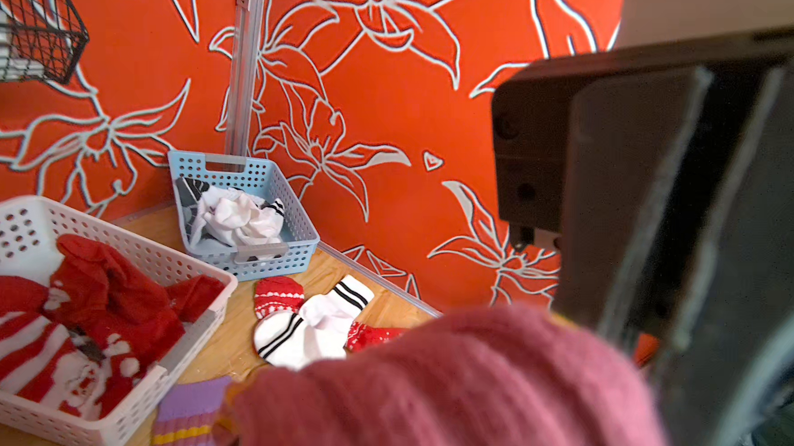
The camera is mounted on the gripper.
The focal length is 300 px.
Prompt: Which way should the camera pan to bring the white basket at <172, 264> to the middle of the frame: right or left?
Response: left

Prompt: Which way should the camera turn, right or left, for the purple striped sock at <186, 426> to still be visible after whatever is at the centre of the current view has left the frame?
Response: left

Prompt: If the gripper and the purple striped sock at <186, 426> were listed in the camera's left-to-right order, would the purple striped sock at <186, 426> come first?
Response: yes

